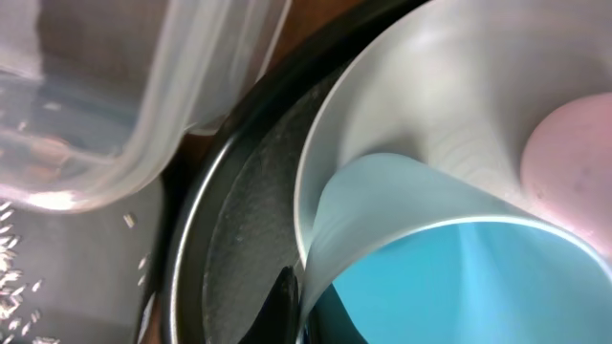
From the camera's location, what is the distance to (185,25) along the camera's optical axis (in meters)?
0.14

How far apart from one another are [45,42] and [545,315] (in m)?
0.23

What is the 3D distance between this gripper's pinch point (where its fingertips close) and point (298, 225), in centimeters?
5.3

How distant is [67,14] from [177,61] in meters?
0.05

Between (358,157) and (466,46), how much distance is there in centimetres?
6.4

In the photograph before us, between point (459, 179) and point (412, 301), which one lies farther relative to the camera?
point (459, 179)

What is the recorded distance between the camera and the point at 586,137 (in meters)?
0.13

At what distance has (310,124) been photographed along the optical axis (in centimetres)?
14.9

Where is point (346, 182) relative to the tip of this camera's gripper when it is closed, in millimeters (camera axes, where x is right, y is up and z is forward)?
(17, 30, 32)

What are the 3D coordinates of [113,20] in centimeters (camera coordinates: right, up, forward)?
(-8.8, 6.9, 14.0)

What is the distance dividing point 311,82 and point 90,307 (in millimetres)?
176

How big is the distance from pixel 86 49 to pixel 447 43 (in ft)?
0.53

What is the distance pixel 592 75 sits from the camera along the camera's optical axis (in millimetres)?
133

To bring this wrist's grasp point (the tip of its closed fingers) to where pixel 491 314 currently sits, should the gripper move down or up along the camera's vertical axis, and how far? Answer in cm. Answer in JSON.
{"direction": "down", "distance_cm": 1.8}

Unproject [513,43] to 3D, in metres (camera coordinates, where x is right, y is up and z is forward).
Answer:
(0.086, 0.054, 0.128)

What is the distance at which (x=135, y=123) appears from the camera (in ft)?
0.49

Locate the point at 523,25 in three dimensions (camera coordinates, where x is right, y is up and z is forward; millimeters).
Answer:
(89, 60, 126)

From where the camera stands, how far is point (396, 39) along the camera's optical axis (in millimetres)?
125

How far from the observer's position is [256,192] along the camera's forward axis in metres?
0.16

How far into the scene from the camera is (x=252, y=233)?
16.4 centimetres

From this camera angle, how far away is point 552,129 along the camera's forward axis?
0.450 ft

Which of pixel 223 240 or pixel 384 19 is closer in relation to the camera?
pixel 384 19

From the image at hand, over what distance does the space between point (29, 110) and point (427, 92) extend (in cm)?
18.9

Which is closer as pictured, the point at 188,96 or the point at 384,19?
the point at 384,19

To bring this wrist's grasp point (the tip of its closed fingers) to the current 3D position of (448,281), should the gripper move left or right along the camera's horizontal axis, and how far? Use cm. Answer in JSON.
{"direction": "right", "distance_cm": 5.7}
